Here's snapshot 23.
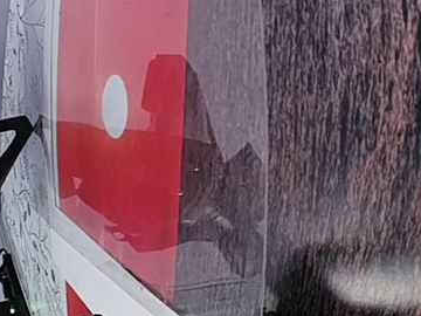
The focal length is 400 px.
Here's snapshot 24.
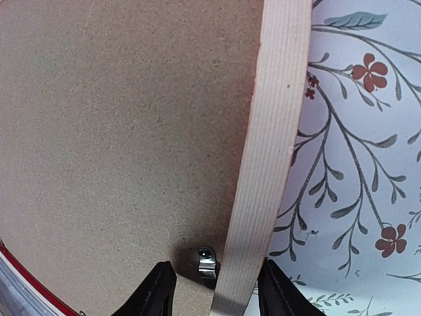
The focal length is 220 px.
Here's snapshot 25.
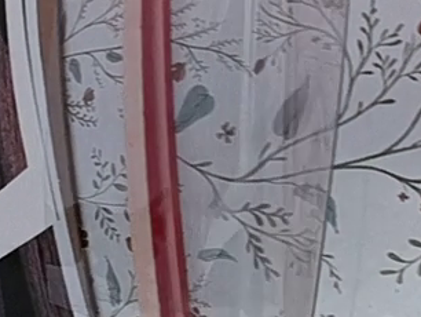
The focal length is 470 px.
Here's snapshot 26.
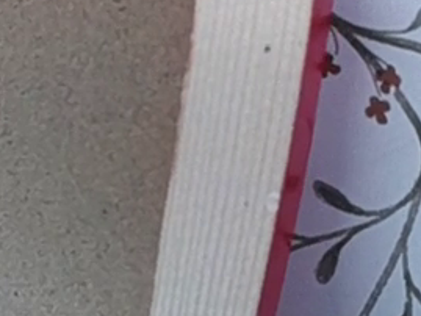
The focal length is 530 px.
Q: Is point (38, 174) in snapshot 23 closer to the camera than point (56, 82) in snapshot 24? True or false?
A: false
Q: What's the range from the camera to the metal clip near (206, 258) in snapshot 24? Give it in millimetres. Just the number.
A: 104
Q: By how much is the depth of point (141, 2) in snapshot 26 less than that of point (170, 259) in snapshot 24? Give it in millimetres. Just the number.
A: 23
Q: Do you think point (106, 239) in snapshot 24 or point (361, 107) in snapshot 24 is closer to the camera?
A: point (361, 107) in snapshot 24
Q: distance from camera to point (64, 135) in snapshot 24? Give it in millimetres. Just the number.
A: 113
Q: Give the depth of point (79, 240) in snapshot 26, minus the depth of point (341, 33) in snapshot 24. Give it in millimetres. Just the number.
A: 26
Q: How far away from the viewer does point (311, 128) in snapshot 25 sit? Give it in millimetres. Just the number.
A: 215
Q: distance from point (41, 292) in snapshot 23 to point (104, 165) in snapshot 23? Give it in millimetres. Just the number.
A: 239
